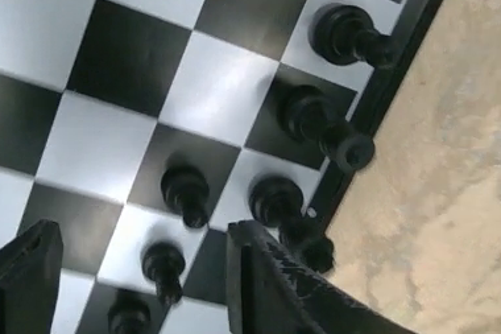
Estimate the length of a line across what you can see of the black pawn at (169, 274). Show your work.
Real size ~ 2.0 cm
Opposite edges: (150, 244), (181, 293)
Size in the image = sqrt((181 - 150)**2 + (293 - 244)**2) = 58 px
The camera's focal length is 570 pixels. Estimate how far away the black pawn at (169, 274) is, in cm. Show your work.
Distance from the camera = focal length * real size / size in the image = 570 * 2.0 / 58 = 19.7 cm
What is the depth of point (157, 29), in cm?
17.6
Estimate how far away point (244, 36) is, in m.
0.18
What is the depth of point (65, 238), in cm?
19.5
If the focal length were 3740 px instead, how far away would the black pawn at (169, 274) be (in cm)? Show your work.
Distance from the camera = focal length * real size / size in the image = 3740 * 2.0 / 58 = 129.0 cm
